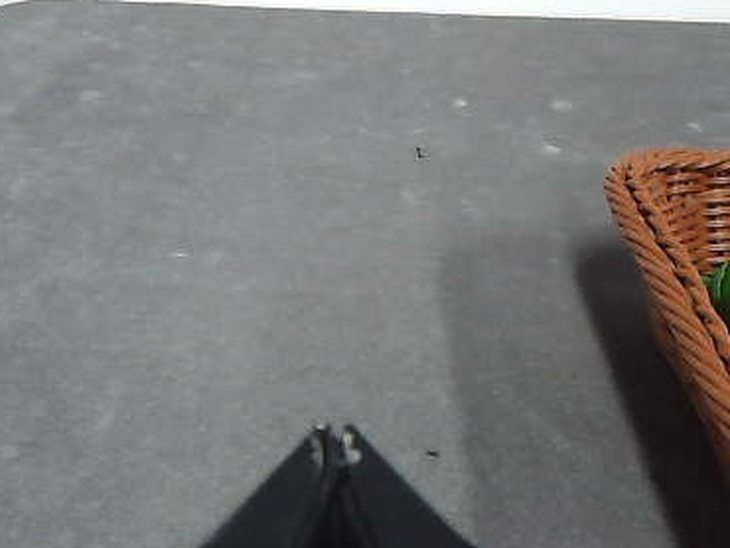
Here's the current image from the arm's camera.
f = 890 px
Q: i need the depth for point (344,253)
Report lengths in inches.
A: 16.6
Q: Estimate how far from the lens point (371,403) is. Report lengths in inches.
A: 13.1
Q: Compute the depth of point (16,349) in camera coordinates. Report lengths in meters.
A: 0.350
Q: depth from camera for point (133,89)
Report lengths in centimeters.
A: 59.1
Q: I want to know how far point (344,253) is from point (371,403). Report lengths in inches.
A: 4.2
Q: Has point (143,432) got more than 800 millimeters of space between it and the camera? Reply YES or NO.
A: NO
